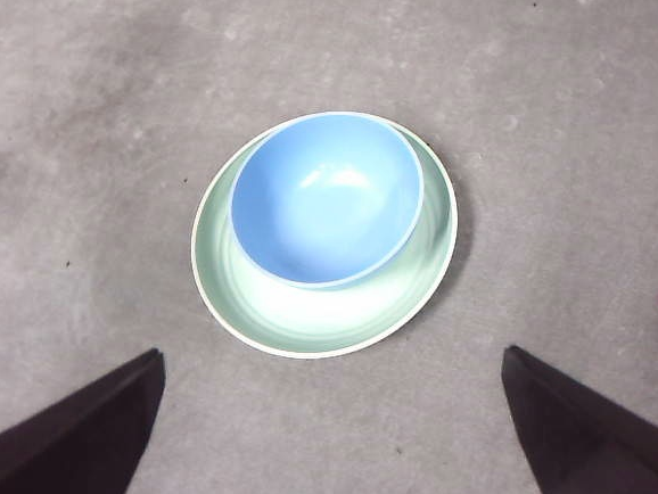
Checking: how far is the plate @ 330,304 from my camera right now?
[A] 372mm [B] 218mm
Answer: A
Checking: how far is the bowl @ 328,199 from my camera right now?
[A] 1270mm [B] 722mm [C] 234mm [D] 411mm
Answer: D
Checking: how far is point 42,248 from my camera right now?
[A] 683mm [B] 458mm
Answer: B
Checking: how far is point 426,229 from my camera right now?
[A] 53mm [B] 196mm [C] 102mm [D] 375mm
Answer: D
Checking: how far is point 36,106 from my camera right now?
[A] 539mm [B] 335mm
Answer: A
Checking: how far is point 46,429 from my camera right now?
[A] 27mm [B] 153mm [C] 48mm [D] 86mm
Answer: D
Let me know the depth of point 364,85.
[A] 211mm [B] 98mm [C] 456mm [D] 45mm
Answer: C
